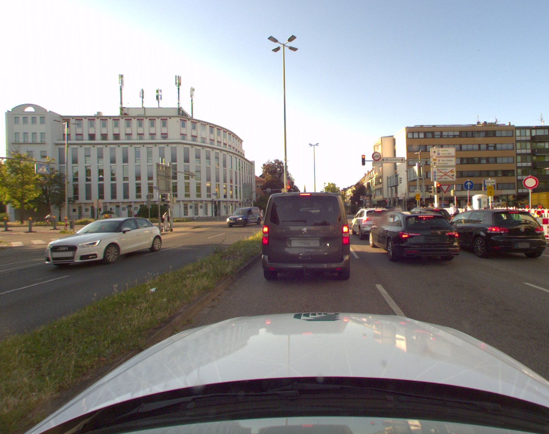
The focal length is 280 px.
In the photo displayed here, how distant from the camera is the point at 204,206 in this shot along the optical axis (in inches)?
2509

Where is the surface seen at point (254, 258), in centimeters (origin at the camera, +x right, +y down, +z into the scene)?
(-51, 120, 837)

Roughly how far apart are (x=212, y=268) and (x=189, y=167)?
58.4 meters

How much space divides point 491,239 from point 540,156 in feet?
226

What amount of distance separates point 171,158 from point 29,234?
33100 mm

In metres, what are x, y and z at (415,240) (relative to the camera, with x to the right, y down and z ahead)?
(3.68, 0.61, 6.85)

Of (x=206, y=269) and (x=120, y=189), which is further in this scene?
(x=120, y=189)

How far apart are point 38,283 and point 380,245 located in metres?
9.17

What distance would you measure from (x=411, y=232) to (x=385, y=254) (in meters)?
1.97

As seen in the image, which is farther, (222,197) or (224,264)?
(222,197)

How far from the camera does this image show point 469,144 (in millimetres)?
53714

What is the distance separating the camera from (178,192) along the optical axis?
60647 millimetres

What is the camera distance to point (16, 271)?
9.54m

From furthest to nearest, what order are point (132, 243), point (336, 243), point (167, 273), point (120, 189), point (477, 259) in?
point (120, 189) > point (132, 243) > point (477, 259) > point (167, 273) > point (336, 243)

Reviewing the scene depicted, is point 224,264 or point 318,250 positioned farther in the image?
point 224,264

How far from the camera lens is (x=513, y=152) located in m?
52.7

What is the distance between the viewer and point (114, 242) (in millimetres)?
9778

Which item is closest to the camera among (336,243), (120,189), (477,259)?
(336,243)

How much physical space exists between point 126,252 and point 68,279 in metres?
2.72

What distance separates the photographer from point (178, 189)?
199ft

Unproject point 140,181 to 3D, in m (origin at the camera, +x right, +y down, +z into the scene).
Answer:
(-26.60, -7.22, 60.96)

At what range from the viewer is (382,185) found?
63.4 meters

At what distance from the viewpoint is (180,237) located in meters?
18.9
